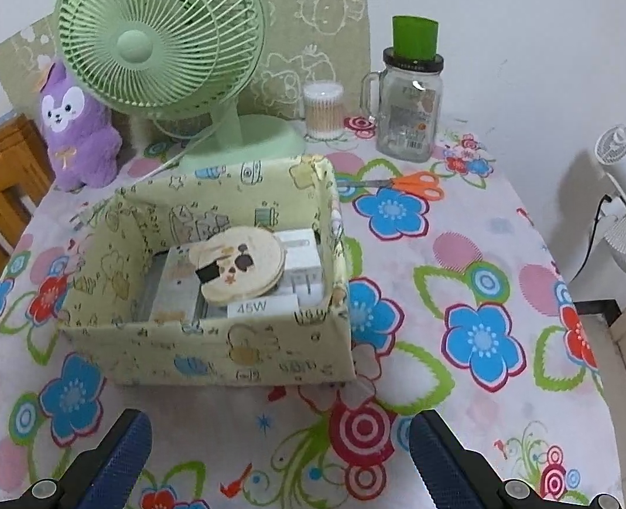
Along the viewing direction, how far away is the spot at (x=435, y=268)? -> 33.4 cm.
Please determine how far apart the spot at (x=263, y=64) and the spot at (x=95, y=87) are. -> 25.6 cm.
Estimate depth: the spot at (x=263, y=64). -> 48.4 cm.
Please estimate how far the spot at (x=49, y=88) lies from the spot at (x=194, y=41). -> 32.6 cm.
